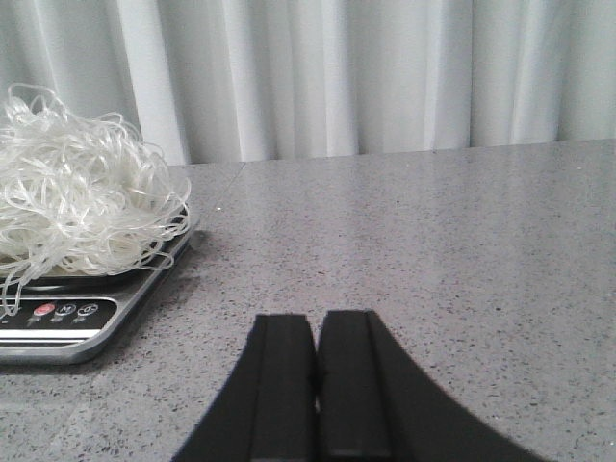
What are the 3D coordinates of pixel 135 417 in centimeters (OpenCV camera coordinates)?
(-8.6, 10.0, 24.1)

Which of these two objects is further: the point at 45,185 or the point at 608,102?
the point at 608,102

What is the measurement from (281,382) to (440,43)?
645mm

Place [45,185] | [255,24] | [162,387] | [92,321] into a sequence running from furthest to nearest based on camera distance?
[255,24], [45,185], [92,321], [162,387]

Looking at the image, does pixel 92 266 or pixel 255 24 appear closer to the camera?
pixel 92 266

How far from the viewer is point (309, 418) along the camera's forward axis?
0.07 m

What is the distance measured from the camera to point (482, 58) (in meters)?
0.67

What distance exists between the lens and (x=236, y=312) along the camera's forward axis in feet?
1.07

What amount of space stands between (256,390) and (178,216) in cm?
33.9

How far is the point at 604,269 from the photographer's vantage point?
0.34m

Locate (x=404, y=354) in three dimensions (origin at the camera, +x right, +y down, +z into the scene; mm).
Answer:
(18, 25, 88)

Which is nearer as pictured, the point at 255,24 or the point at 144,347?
the point at 144,347

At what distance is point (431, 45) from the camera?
649mm

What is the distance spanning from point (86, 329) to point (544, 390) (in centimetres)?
25.2

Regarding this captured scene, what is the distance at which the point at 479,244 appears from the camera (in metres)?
0.39

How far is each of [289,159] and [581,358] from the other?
1.767 feet

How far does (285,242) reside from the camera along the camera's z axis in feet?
1.40

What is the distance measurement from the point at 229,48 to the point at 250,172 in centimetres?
17.3

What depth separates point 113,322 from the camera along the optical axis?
0.941 ft

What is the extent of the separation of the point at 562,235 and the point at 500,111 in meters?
0.34

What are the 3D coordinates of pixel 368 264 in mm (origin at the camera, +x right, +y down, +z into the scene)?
(50, 35, 376)

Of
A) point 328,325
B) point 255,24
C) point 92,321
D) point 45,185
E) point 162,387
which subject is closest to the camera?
point 328,325

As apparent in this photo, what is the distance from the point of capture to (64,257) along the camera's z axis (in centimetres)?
31.7
